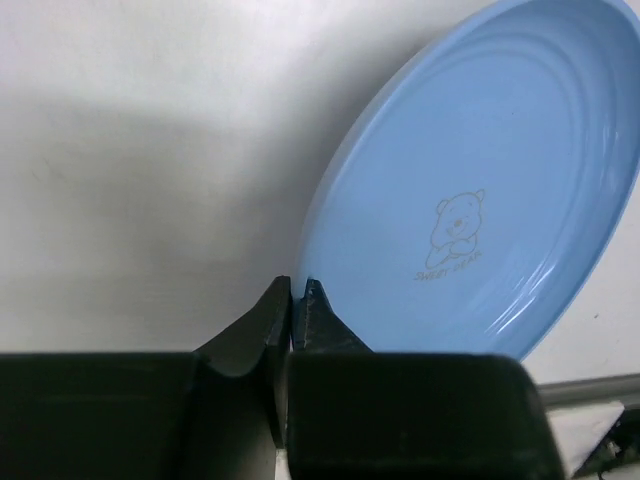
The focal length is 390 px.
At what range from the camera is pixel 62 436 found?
3.0 cm

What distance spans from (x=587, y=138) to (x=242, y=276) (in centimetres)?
17.8

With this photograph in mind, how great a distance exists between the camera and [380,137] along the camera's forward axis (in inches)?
5.54

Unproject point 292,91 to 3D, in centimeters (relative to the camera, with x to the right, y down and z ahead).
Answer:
(-0.8, -5.8, 15.0)

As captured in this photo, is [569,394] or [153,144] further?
[569,394]

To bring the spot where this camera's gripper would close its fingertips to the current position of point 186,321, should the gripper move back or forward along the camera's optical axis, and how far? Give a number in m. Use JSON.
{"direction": "forward", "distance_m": 0.031}

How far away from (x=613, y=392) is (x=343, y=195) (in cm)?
38.2

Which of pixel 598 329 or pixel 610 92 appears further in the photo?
pixel 598 329

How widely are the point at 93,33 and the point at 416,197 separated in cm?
12.9

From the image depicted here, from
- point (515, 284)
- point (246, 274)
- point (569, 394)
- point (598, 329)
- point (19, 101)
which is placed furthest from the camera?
point (569, 394)

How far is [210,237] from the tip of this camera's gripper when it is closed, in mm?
46

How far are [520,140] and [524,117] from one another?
1.0 centimetres

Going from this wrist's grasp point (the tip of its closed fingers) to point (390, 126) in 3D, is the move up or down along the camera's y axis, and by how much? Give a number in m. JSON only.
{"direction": "up", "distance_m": 0.059}

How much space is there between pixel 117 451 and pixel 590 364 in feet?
1.30

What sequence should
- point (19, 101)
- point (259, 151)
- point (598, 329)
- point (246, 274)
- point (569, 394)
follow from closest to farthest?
point (19, 101) < point (259, 151) < point (246, 274) < point (598, 329) < point (569, 394)

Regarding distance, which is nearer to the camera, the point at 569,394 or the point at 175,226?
the point at 175,226

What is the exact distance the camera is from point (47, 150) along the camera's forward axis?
13.3cm

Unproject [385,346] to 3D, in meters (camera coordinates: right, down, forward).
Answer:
(0.037, 0.052, 0.198)

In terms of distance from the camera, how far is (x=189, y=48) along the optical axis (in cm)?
13.3

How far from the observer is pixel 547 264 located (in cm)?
22.5

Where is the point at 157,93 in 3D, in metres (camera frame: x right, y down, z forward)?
(-0.054, -0.052, 0.136)

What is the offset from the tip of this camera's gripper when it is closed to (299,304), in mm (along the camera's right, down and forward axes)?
(2, 1, -35)

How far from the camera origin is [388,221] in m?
0.16

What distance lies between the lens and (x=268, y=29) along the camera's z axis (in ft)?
0.45

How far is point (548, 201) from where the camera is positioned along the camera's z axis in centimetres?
20.3

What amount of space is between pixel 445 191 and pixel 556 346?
8.05 inches

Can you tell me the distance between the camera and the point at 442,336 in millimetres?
218
